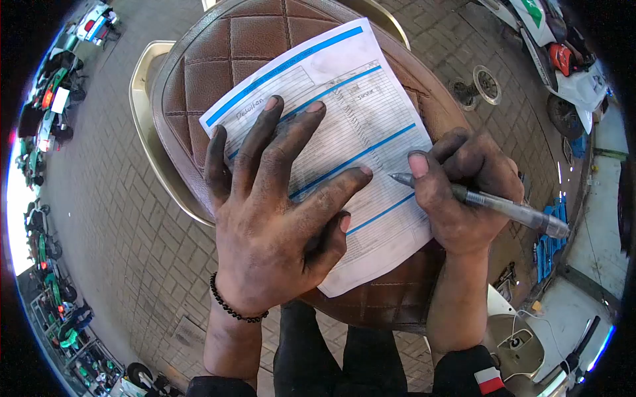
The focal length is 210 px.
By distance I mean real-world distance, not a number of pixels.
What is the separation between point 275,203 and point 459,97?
1.234 m

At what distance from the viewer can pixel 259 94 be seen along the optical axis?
0.128m

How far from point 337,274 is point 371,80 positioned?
0.168 meters

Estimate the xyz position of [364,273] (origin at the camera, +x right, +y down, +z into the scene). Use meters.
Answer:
(0.042, 0.063, 0.186)

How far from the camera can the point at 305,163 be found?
146 millimetres

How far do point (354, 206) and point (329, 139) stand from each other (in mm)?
55

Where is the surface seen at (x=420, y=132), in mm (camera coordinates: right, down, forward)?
(79, -60, 141)

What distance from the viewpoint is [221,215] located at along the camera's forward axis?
140 millimetres

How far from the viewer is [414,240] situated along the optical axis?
17.9cm

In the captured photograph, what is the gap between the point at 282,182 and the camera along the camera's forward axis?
0.123 meters

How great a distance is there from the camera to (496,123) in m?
0.857

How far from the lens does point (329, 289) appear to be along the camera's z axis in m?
0.192

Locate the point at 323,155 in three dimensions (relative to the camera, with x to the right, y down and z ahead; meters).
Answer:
(0.002, -0.038, 0.145)

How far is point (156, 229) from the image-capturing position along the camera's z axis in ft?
3.404

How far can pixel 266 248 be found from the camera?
4.74 inches

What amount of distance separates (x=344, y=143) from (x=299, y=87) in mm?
53
